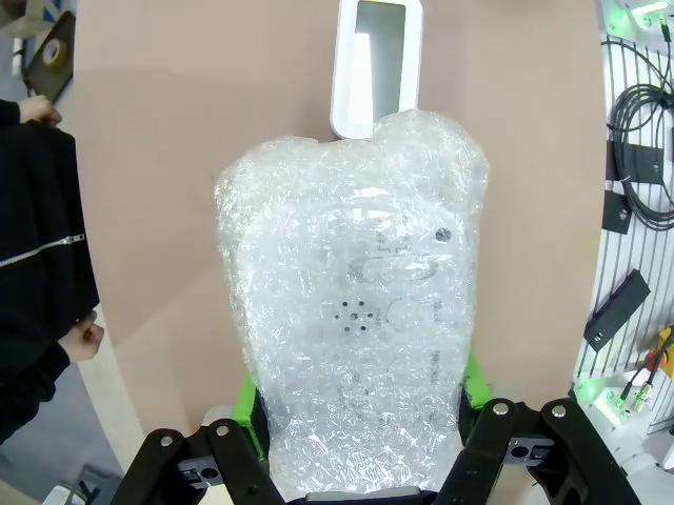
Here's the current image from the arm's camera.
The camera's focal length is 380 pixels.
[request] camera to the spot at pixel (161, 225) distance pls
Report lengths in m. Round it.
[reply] about 0.39 metres
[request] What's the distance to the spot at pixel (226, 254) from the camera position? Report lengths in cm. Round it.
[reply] about 11 centimetres
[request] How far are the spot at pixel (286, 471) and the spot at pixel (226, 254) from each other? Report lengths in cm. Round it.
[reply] about 8 centimetres
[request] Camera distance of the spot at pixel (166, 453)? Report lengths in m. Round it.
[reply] about 0.09 metres
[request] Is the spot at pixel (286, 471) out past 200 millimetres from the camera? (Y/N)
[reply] N
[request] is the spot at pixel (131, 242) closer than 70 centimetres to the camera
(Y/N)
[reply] Y
